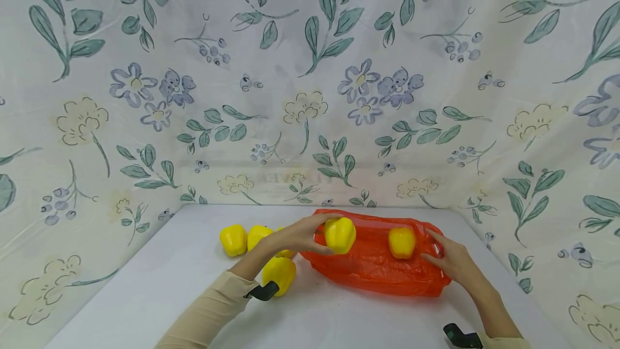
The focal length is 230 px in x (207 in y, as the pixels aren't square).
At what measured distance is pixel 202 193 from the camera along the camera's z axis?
0.83 metres

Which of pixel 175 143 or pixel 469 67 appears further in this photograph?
pixel 175 143

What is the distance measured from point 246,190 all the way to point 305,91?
0.42m

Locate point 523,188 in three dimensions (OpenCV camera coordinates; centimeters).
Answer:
(49.3, 3.5, 54.8)

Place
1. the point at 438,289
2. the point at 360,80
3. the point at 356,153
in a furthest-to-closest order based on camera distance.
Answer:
the point at 356,153 > the point at 360,80 > the point at 438,289

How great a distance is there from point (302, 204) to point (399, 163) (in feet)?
1.22

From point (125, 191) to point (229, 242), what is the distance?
327 mm

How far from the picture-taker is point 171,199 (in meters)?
0.79

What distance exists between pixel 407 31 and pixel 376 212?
60.2cm

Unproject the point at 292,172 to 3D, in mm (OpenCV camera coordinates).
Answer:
(-79, -11, 762)

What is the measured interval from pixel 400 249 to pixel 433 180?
0.962ft

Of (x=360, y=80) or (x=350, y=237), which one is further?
(x=360, y=80)

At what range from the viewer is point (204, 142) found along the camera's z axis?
28.41 inches

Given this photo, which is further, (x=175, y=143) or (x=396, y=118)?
(x=175, y=143)

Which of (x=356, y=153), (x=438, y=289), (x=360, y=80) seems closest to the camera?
(x=438, y=289)

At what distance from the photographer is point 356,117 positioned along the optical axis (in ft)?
2.15

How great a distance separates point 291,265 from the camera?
55.0 cm

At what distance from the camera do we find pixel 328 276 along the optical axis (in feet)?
1.83

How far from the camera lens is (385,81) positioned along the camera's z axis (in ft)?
1.97

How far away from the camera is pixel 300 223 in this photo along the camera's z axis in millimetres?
482

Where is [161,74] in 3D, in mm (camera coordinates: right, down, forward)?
(-400, -289, 596)

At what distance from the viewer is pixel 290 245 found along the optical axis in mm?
461

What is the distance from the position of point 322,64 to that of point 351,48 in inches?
3.21
